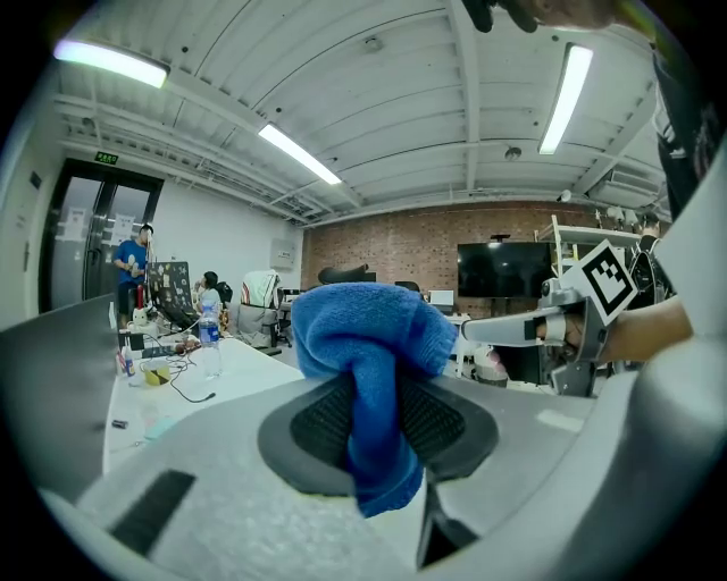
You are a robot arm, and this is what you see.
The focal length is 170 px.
- true distance the cloth at column 370, row 375 to pixel column 392, row 234: 3.12 metres
